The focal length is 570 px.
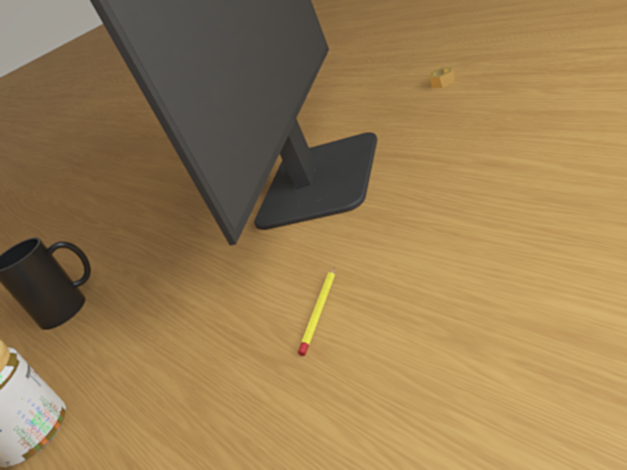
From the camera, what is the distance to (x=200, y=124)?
563 mm

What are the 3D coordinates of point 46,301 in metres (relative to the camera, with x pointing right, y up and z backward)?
(-0.371, -0.092, -0.789)

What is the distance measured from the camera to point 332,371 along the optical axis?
21.15 inches

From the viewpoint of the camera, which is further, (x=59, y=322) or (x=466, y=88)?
(x=466, y=88)

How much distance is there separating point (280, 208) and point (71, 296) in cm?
32.6

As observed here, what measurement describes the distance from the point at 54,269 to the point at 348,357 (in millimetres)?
474

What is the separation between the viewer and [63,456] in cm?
58.3

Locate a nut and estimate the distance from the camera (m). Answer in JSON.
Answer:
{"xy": [442, 77], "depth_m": 0.970}

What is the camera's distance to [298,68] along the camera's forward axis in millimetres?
866

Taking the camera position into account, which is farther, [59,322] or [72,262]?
[72,262]

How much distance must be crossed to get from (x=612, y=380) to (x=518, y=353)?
0.073 metres

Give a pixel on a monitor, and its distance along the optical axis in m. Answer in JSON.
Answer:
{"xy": [241, 105], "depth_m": 0.658}

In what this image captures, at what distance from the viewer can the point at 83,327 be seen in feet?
2.561

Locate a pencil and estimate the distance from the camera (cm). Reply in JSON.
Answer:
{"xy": [315, 314], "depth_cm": 60.1}

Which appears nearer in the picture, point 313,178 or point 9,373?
point 9,373

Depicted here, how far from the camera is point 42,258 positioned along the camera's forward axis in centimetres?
78.1

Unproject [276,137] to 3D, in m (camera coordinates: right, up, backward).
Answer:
(-0.048, 0.126, -0.735)

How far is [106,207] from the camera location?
3.716ft

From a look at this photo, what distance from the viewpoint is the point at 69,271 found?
94.9cm

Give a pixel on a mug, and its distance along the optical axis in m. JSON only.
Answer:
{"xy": [43, 281], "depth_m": 0.781}

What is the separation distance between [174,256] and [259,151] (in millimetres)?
260
